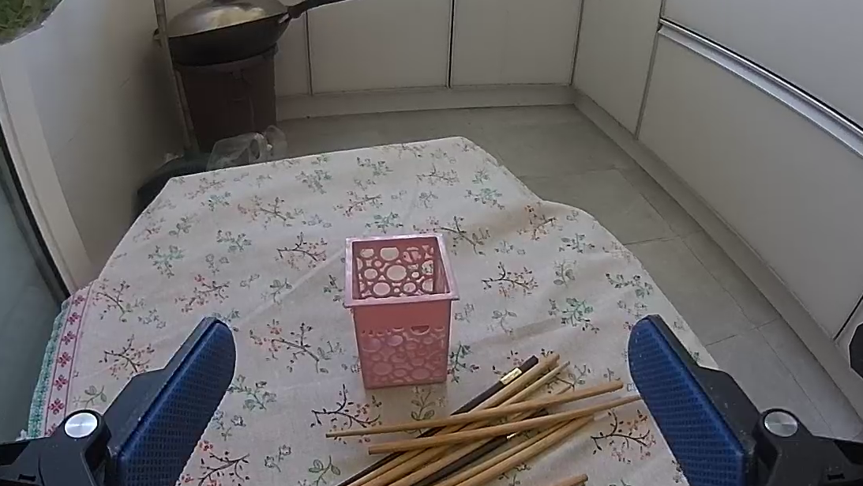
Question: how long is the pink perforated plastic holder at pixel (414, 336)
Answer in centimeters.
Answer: 11.9 cm

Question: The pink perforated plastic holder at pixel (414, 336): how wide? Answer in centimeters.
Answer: 6.6 cm

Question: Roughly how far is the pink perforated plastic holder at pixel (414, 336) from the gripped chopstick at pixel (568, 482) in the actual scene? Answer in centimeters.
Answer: 15.8 cm

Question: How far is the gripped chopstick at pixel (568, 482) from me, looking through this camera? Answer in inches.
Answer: 11.6 in

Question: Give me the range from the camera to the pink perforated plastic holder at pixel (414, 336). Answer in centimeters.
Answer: 33.9 cm

